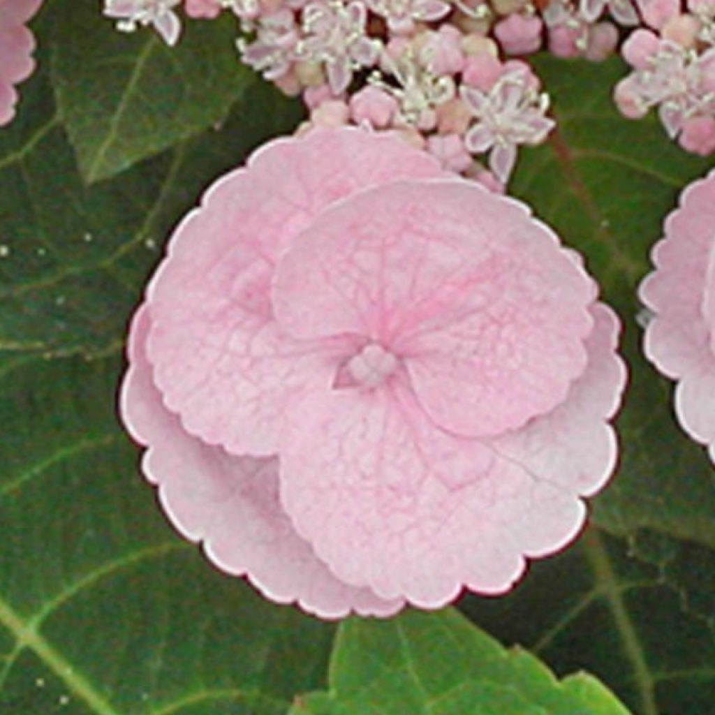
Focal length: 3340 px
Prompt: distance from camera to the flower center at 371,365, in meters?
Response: 0.293 meters.

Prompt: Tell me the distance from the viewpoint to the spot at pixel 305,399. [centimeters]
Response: 29.2 centimeters.

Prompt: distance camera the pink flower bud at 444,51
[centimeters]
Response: 28.6 centimeters.

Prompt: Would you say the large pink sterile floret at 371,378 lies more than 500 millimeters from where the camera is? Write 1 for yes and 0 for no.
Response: 0

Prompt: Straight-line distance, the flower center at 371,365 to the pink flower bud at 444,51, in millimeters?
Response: 29 millimeters.

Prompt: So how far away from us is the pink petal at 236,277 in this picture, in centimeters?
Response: 29.0 centimeters.

